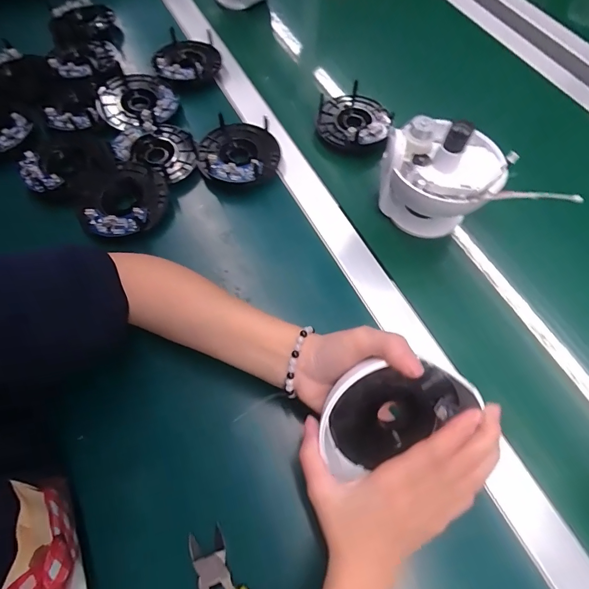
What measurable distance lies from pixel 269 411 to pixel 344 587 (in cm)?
14.4

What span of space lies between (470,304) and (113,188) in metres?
0.482

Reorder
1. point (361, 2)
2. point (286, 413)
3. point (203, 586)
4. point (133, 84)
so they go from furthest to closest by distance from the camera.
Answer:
point (361, 2) → point (133, 84) → point (286, 413) → point (203, 586)

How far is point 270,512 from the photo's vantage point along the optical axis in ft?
1.053

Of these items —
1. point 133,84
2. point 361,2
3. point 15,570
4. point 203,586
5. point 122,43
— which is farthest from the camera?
point 361,2

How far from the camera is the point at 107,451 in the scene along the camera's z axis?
0.339 meters

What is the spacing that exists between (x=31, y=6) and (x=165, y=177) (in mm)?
514

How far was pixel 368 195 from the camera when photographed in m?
0.515

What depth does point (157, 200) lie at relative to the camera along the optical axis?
426 millimetres

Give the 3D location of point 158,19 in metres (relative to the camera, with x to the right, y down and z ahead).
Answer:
(-0.235, -0.476, 0.639)

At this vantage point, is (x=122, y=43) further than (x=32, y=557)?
Yes

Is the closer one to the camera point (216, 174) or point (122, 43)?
point (216, 174)

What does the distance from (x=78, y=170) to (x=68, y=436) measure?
0.305 meters

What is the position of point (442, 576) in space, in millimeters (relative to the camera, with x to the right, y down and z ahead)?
(119, 227, 297)

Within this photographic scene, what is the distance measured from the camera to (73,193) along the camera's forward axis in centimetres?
42.9

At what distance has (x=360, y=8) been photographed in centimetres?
112.0

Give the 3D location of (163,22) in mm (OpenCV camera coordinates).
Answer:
(-226, -471, 639)

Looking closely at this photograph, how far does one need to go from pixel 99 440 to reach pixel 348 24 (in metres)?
1.398

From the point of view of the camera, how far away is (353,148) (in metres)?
0.480

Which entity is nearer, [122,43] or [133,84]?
[133,84]

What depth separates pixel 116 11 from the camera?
63.2 centimetres

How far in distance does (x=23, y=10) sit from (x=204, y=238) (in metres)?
0.627

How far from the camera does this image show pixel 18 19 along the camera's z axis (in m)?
0.652
